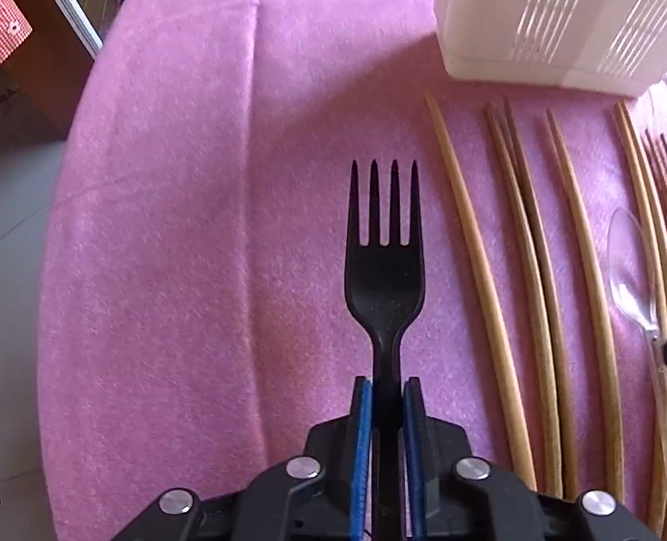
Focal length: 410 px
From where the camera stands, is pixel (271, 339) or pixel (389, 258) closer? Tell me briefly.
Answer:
Pixel (389, 258), it seems.
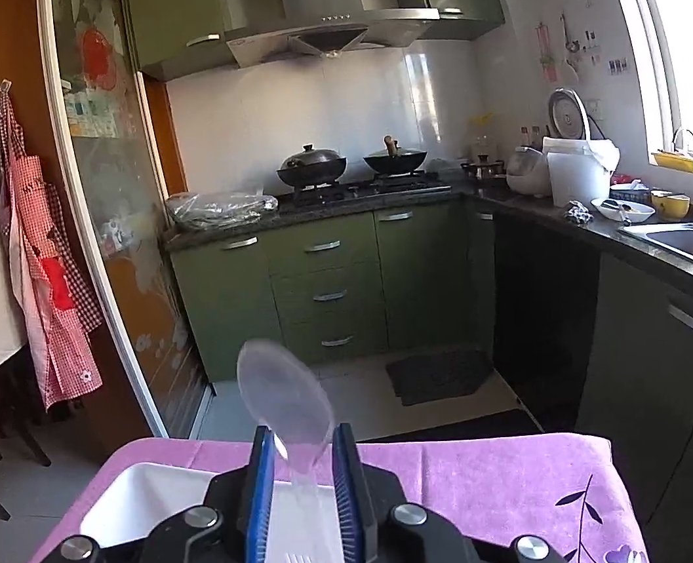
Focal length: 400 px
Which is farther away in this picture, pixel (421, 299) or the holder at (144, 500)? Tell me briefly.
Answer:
Pixel (421, 299) is the farther one.
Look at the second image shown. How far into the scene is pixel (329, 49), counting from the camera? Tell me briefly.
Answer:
Roughly 1.755 metres.
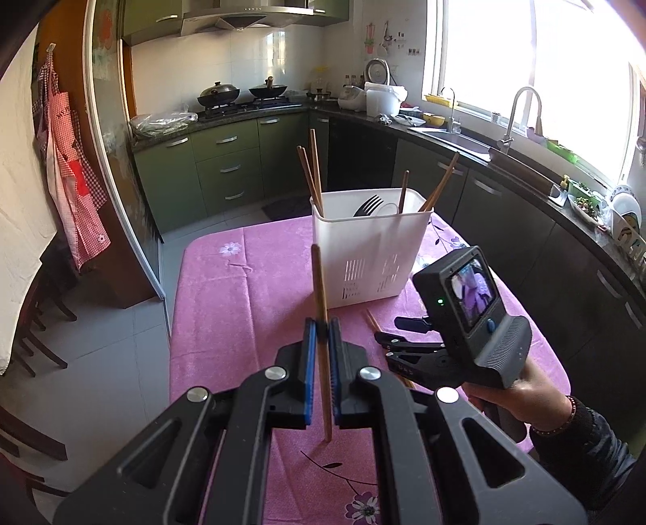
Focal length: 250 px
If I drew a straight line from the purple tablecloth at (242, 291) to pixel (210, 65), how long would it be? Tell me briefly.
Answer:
Roughly 2.072 metres in a straight line.
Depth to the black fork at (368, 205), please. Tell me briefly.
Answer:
Looks like 0.313 metres.
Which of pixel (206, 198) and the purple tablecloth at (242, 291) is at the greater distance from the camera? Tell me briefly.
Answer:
Pixel (206, 198) sits farther back.
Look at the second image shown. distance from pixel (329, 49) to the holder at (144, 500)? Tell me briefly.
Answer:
My estimate is 2.024 metres.
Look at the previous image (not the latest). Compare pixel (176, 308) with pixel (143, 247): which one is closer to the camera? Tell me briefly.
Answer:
I'd say pixel (143, 247).
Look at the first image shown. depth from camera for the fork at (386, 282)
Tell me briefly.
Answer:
Roughly 0.127 metres.
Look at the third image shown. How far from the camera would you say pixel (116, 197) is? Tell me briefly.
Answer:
Pixel (116, 197) sits about 0.798 metres away.
